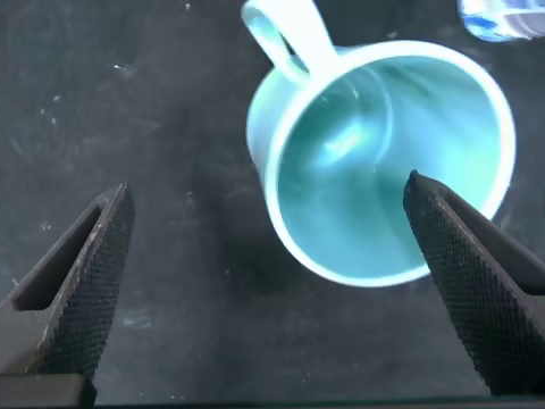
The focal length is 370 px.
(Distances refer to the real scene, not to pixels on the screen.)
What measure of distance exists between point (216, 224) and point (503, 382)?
0.157 metres

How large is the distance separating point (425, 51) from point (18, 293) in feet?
0.377

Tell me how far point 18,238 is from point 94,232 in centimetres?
14.3

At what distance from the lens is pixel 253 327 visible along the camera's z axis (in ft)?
0.817

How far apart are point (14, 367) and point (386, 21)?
203mm

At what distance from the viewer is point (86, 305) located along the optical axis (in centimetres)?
8.0

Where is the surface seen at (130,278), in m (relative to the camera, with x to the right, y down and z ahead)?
(-0.087, 0.045, 0.217)

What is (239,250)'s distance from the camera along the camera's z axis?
22.3 cm

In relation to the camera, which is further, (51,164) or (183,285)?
(183,285)

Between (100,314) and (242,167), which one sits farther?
(242,167)

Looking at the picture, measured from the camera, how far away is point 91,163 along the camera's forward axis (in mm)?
186

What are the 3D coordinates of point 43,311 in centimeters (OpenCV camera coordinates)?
(-4.5, 2.1, 6.8)

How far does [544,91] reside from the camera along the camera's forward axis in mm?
220

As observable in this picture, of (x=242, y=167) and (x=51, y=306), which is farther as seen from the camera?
(x=242, y=167)

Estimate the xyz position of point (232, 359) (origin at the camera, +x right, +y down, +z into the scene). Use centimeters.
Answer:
(-2.9, 10.9, 25.7)

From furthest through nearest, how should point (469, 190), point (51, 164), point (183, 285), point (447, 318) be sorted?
point (447, 318) → point (183, 285) → point (51, 164) → point (469, 190)

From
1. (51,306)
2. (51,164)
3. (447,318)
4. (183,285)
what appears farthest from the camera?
(447,318)

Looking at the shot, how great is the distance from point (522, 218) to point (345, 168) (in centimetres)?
13.8

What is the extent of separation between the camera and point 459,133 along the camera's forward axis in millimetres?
138

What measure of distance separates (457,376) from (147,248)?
0.874ft

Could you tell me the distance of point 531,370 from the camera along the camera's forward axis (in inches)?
2.92

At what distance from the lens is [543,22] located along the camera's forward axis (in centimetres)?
15.7

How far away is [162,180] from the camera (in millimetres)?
197
